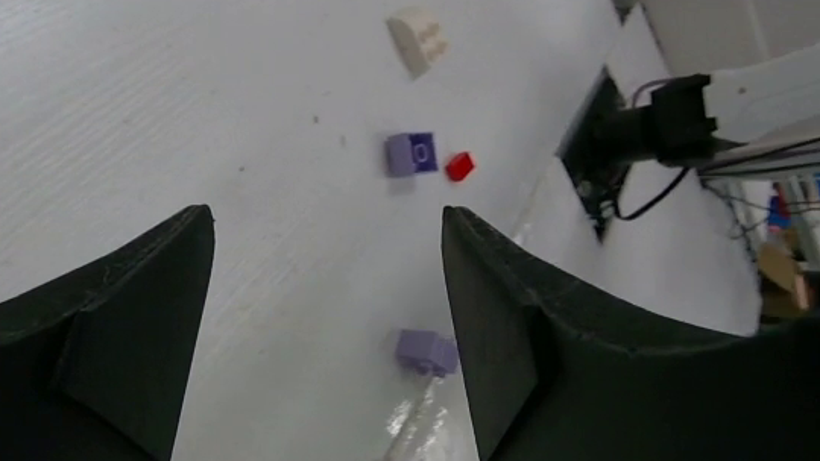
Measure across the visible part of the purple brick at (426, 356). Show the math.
Real size ≈ 3.1 cm
Endpoints: (424, 374), (431, 332)
Apparent size = √((431 − 424)² + (374 − 332)²) = 43 px
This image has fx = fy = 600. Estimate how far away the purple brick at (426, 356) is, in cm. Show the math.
Depth = focal length × real size / apparent size = 600 × 3.1 / 43 = 43.3 cm
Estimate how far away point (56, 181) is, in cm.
28.3
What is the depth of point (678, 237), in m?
0.841
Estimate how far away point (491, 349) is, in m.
0.102
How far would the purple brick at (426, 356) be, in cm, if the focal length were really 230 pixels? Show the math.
Depth = focal length × real size / apparent size = 230 × 3.1 / 43 = 16.6 cm
